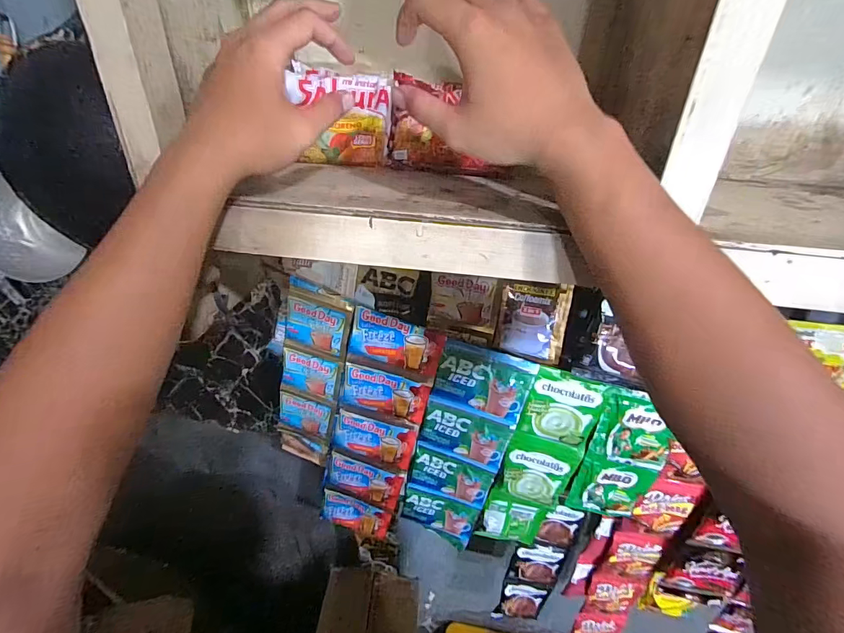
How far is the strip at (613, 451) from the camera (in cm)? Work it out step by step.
Edges: (644, 393), (599, 514)
Actual size ≈ 16.4 cm
Apparent size = √((644 − 599)² + (514 − 393)²) = 129 px
Focal length ≈ 410 px
Depth = focal length × actual size ÷ apparent size = 410 × 16.4 ÷ 129 = 52.1 cm
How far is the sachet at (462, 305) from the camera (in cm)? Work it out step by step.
Edges: (428, 305), (497, 312)
Actual size ≈ 8.4 cm
Apparent size = √((497 − 428)² + (312 − 305)²) = 69 px
Depth = focal length × actual size ÷ apparent size = 410 × 8.4 ÷ 69 = 49.9 cm
